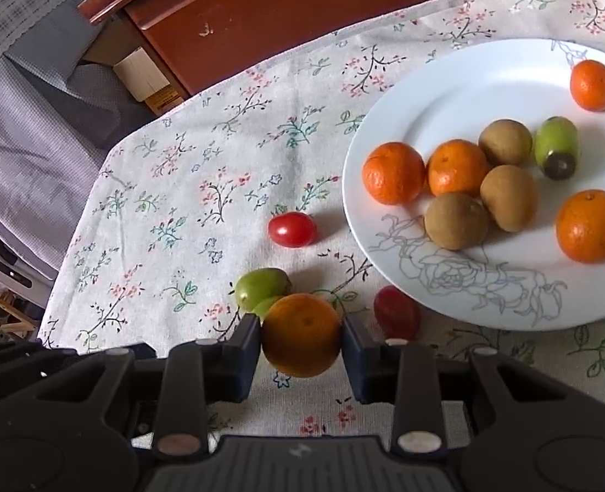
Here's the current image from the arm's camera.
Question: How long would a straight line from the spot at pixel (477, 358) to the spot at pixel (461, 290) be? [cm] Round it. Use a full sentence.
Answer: The estimated distance from the spot at pixel (461, 290) to the spot at pixel (477, 358) is 9 cm.

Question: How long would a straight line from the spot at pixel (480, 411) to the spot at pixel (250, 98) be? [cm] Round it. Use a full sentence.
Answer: The estimated distance from the spot at pixel (250, 98) to the spot at pixel (480, 411) is 35 cm.

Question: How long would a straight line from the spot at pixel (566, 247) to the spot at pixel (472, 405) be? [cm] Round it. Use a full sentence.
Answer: The estimated distance from the spot at pixel (472, 405) to the spot at pixel (566, 247) is 11 cm.

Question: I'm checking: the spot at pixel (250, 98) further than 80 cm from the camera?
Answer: no

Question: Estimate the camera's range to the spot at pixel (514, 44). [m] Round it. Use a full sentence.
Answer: From the lens, the spot at pixel (514, 44) is about 0.23 m away.

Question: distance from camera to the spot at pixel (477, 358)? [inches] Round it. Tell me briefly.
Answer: The depth of the spot at pixel (477, 358) is 3 in.

